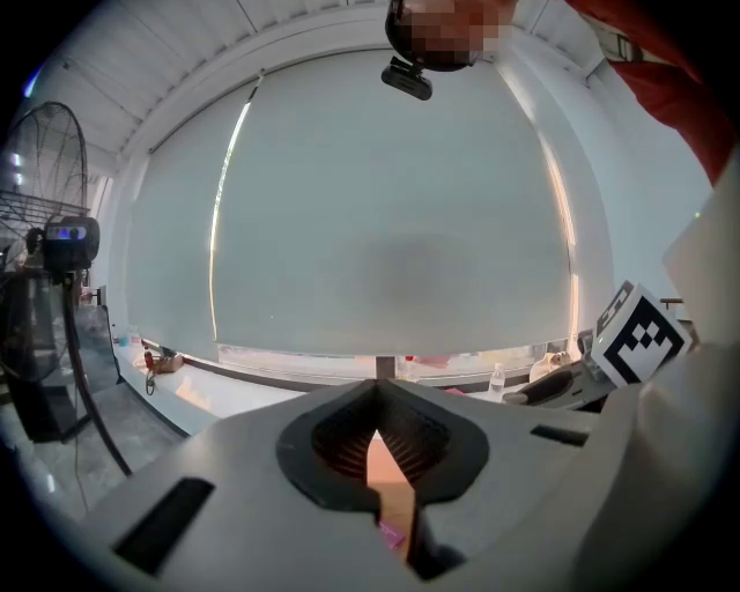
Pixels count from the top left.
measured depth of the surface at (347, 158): 601 mm
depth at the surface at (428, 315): 595 mm
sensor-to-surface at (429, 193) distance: 582 mm
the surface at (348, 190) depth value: 605 mm
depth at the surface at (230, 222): 654 mm
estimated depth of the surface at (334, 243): 614 mm
